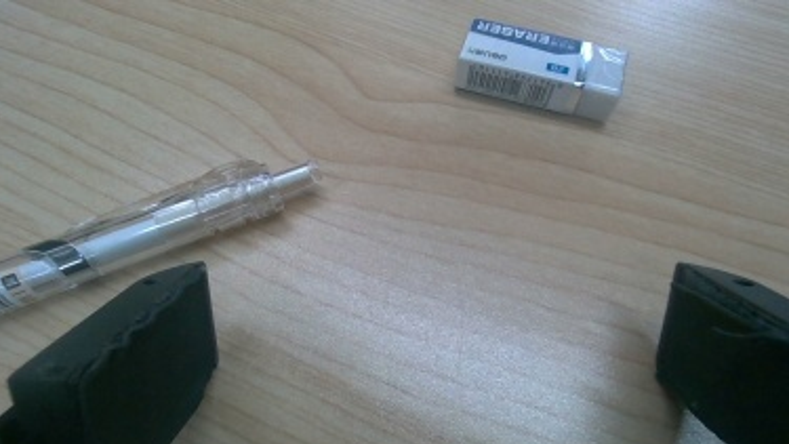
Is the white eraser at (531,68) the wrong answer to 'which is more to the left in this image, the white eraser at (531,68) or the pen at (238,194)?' yes
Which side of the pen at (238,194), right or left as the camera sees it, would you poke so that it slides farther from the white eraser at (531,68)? right
